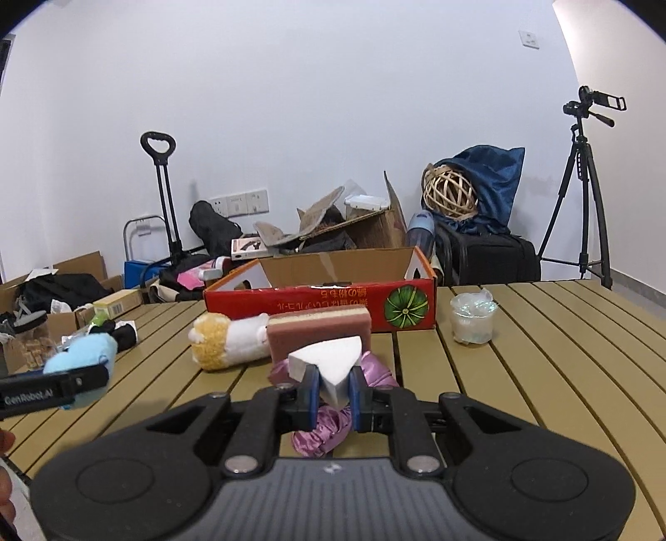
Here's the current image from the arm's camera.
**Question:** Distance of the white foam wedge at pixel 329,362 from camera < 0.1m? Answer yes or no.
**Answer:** No.

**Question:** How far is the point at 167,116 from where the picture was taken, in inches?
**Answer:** 40.9in.

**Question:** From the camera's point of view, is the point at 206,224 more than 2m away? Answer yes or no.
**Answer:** No.

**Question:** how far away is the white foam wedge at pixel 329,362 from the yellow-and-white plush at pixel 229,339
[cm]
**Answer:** 22.7cm.

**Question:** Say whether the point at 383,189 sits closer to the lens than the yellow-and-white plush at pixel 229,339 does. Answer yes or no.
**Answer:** No.

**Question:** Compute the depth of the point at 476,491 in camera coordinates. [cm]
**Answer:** 4.4cm.

